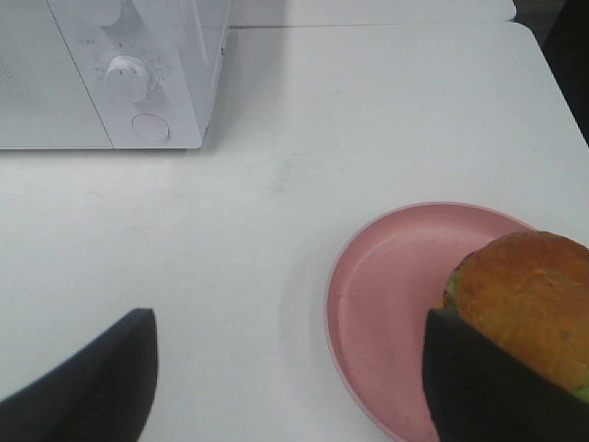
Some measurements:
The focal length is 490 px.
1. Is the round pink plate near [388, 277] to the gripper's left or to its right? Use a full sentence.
The side of the gripper that the round pink plate near [388, 277] is on is the right.
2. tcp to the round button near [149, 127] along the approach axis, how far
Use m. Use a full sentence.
Along the tool axis, the round button near [149, 127] sits beyond the tool tip by 0.386 m.
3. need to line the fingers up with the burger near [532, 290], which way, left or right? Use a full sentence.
In the photo, the burger near [532, 290] is found to the right of the gripper.
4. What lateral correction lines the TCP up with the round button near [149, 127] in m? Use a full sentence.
The left-right offset of the round button near [149, 127] with respect to the end effector is 0.131 m left.
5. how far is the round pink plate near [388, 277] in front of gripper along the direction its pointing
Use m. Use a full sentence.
For the fingertips to be even with the round pink plate near [388, 277], the arm must advance 0.271 m.
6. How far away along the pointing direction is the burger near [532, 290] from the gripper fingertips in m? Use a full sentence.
For the fingertips to be even with the burger near [532, 290], the arm must advance 0.163 m.
